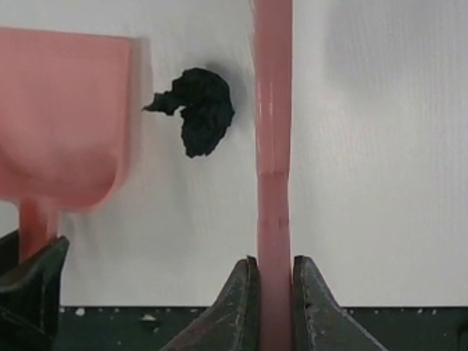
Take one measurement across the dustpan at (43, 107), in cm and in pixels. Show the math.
Physical size ≈ 15.8 cm
Edges: (43, 32), (43, 246)
Size in the image = 246 − 32 = 214 px
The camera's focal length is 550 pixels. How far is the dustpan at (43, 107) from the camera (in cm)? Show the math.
Depth = focal length × physical size / size in the image = 550 × 15.8 / 214 = 40.6 cm
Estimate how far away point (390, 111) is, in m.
0.35
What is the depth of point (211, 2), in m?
0.36
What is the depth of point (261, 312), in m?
0.11
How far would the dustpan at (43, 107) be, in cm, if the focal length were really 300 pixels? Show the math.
Depth = focal length × physical size / size in the image = 300 × 15.8 / 214 = 22.1 cm
